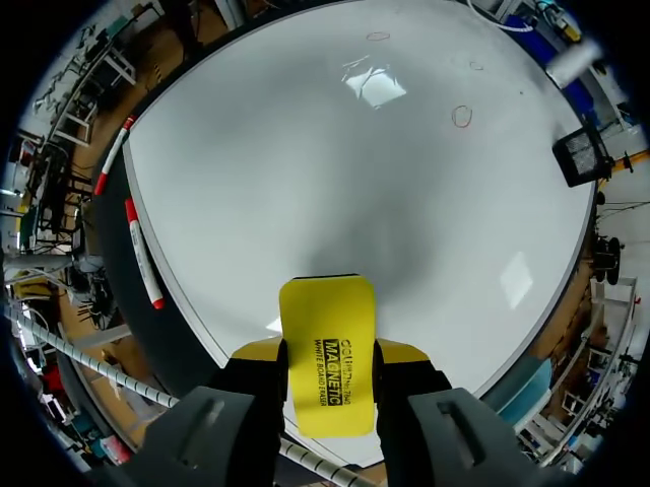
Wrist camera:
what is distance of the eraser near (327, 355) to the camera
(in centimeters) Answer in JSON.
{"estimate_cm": 9.3}
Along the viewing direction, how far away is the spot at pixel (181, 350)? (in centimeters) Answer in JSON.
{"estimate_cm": 17.1}
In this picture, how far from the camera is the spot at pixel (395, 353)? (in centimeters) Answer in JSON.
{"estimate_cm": 8.3}
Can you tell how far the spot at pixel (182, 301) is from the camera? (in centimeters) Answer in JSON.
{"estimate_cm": 17.0}
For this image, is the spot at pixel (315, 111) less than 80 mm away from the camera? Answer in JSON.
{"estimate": false}
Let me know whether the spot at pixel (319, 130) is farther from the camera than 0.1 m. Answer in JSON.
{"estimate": true}
